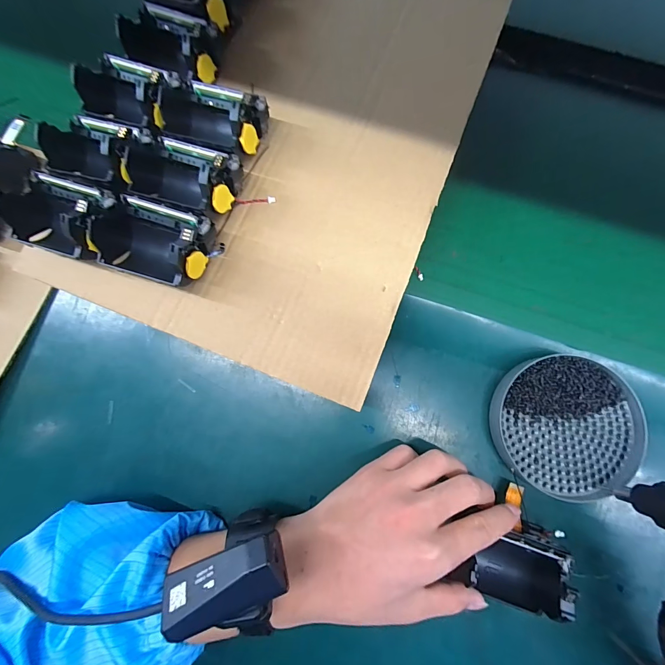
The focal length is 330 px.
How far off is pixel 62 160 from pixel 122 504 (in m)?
0.27

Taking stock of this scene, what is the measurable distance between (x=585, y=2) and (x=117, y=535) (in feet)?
2.68

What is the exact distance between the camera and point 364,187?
0.888ft

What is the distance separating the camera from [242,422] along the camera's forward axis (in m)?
0.29

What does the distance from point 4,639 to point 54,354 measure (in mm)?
202

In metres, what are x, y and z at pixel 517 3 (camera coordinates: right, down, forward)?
(0.265, -0.472, 0.470)

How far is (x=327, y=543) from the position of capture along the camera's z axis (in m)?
0.22

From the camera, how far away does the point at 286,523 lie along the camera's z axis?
24.1 cm

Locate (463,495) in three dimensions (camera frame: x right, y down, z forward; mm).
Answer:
(91, 113, 229)

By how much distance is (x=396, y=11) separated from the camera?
11.92 inches

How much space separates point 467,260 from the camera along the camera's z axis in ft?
1.05

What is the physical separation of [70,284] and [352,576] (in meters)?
0.29

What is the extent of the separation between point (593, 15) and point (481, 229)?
1.423 ft

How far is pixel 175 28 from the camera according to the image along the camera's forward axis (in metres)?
0.27

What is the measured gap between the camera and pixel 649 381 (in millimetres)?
285

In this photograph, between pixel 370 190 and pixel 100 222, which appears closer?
pixel 100 222

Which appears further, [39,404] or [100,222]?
[39,404]

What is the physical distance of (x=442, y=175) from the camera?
275 millimetres

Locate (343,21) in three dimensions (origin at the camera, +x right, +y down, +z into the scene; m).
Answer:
(0.010, -0.283, 0.299)

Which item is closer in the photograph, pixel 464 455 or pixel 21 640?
pixel 21 640

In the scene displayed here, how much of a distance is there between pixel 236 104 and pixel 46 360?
0.904ft
